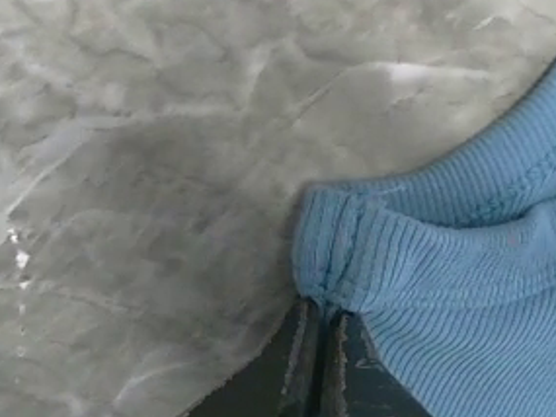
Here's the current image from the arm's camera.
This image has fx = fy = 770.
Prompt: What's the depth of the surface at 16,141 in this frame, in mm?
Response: 129 mm from the camera.

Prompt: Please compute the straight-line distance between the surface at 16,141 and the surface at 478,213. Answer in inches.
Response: Best guess: 3.5 in.

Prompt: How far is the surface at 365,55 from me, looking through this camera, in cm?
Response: Roughly 14.0 cm.

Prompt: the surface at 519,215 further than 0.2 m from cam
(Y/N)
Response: N

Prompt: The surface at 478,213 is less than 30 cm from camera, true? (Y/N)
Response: Y

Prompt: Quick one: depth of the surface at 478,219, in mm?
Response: It's about 155 mm away.

